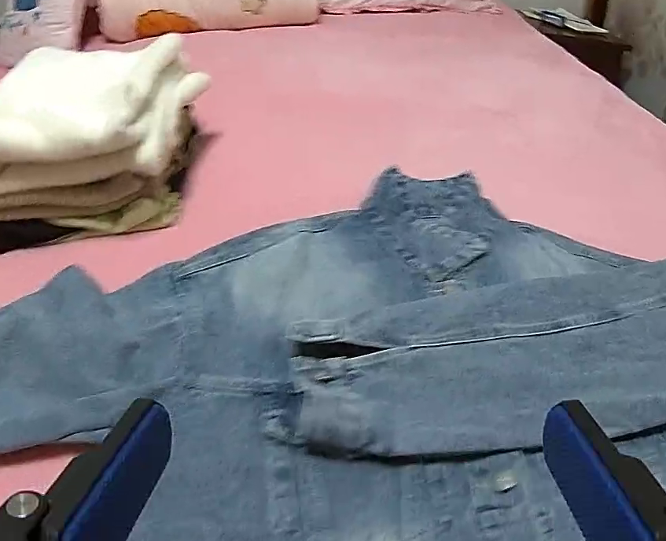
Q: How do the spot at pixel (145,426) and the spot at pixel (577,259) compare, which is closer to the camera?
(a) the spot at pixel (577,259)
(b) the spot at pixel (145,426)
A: b
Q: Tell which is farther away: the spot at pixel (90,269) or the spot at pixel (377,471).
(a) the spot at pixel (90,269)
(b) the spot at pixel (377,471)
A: a
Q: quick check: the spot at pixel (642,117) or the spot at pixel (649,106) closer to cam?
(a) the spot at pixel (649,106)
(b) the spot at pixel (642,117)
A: b
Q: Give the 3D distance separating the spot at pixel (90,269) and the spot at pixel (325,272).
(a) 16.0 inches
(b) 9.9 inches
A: b
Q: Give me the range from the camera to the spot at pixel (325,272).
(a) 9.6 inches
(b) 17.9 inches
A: b
